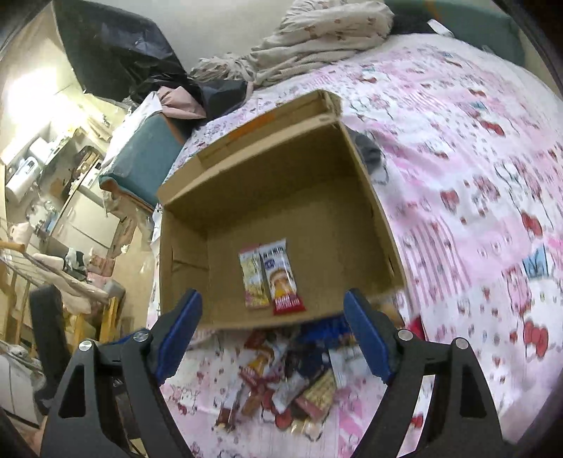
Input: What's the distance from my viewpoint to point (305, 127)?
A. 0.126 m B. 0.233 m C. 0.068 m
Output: B
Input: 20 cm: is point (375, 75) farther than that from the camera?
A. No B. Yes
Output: B
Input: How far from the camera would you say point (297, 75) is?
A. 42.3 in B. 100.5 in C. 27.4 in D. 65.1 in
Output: C
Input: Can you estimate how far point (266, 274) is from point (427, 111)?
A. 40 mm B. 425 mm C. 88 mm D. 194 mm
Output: B
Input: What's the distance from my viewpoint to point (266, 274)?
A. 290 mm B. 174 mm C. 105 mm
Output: A
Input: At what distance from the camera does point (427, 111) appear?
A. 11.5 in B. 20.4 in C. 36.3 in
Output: A
